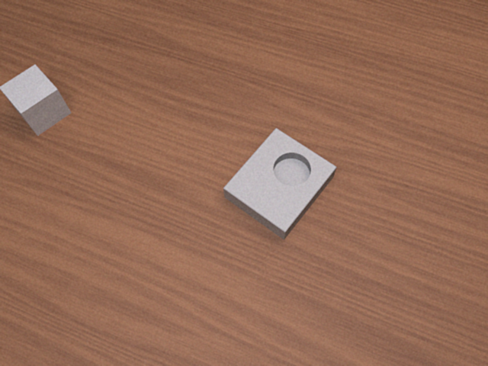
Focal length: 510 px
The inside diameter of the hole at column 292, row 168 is 27 mm.
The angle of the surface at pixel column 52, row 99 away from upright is 0°.
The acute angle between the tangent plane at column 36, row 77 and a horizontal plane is 0°.
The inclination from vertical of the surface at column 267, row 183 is 90°.
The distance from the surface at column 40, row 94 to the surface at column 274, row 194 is 189 mm.
